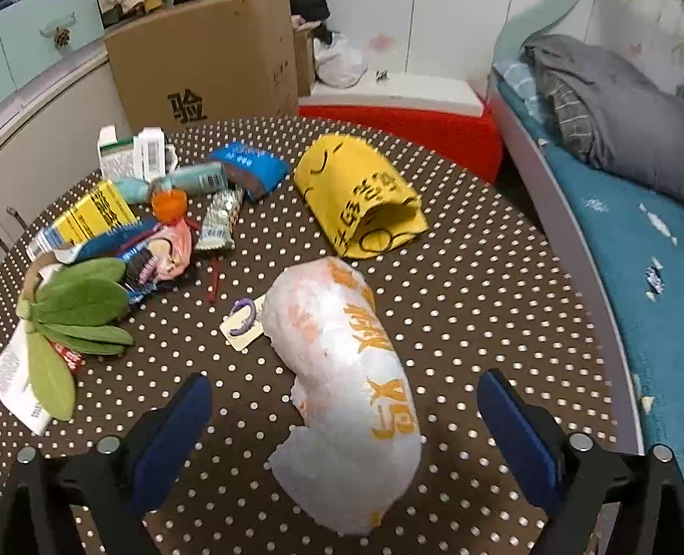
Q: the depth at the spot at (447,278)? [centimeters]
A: 20.7 centimeters
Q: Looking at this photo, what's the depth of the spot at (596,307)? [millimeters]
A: 575 millimeters
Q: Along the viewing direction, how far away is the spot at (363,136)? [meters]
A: 0.312 meters
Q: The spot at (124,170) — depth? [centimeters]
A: 26.0 centimeters
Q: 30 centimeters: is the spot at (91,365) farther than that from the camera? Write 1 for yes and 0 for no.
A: 0
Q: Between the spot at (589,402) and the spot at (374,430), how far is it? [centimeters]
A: 14.2 centimeters
